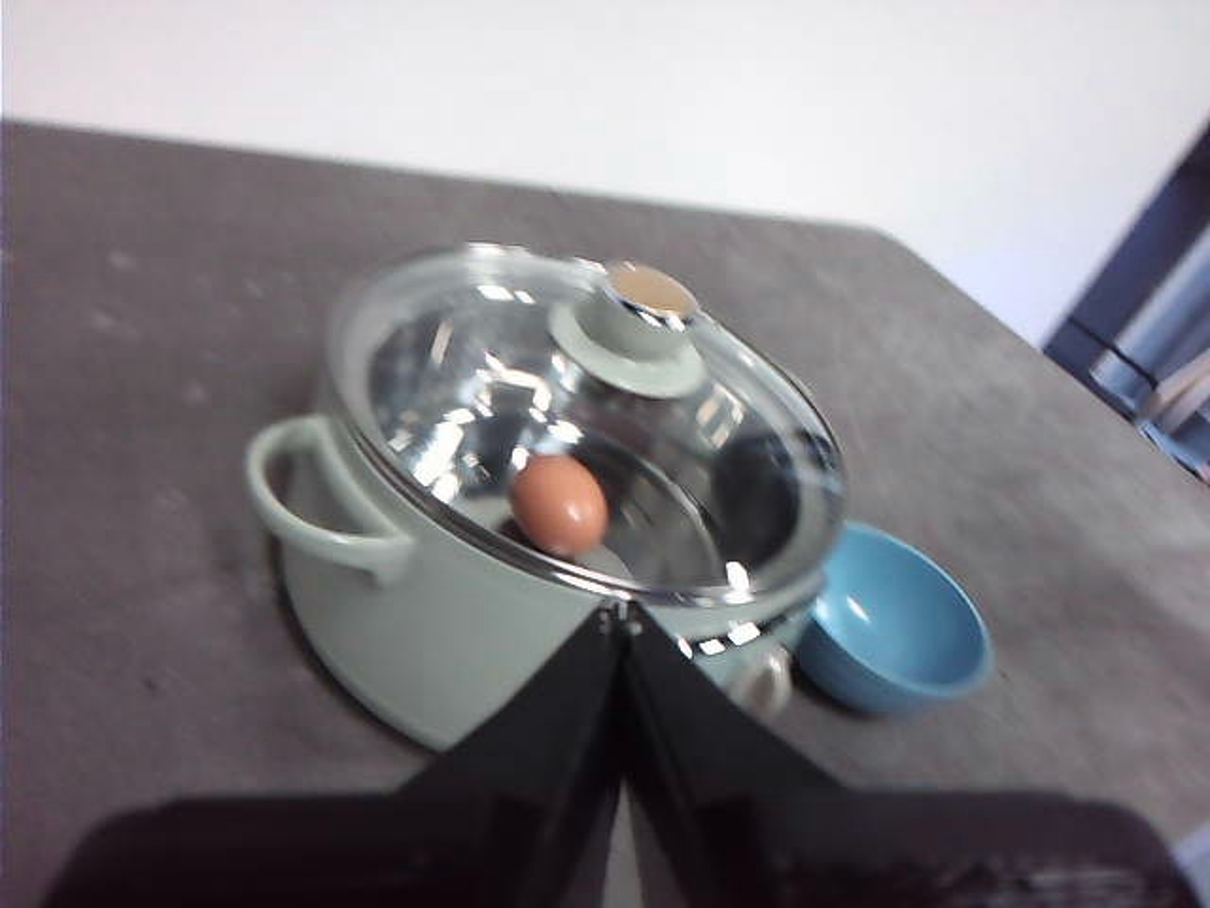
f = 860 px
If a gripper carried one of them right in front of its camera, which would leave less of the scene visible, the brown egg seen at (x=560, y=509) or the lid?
the lid

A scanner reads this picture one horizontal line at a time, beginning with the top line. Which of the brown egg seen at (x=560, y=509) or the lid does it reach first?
the lid

